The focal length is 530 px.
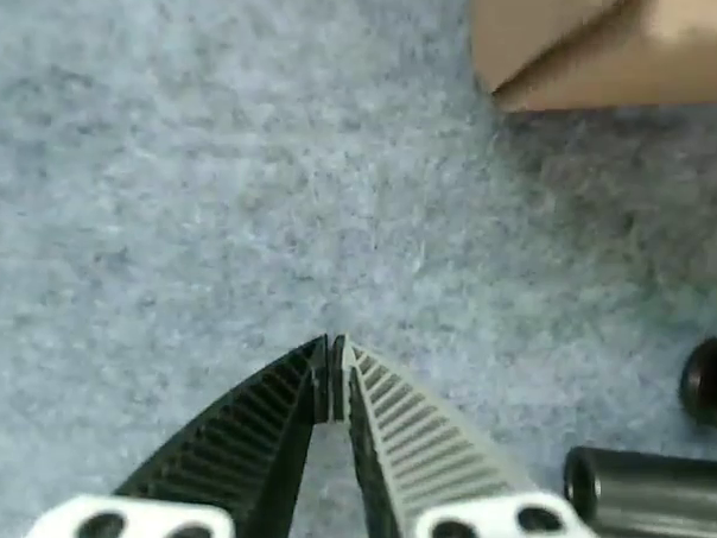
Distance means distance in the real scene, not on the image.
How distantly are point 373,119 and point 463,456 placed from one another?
68mm

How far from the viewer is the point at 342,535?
0.131 meters

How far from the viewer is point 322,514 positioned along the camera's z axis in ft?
0.429

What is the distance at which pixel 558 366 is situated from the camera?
0.120 metres

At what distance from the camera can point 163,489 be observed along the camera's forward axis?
0.080 meters

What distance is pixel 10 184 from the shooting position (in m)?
0.118

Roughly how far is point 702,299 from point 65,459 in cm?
15.1

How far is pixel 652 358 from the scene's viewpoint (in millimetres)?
119

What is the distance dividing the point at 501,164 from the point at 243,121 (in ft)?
0.180

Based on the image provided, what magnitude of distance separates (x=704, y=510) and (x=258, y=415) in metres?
0.092

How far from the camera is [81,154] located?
0.382ft

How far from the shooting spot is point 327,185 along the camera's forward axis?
115 millimetres

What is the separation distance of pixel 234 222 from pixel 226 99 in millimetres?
26

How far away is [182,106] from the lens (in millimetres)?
114

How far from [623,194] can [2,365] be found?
14.5cm

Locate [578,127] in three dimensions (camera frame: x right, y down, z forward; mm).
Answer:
(45, -29, 111)

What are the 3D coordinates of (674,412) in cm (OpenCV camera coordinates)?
(7.1, 3.2, 12.1)

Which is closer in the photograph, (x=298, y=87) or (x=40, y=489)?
(x=298, y=87)

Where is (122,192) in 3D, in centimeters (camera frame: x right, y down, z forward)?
(-5.2, -1.7, 11.7)
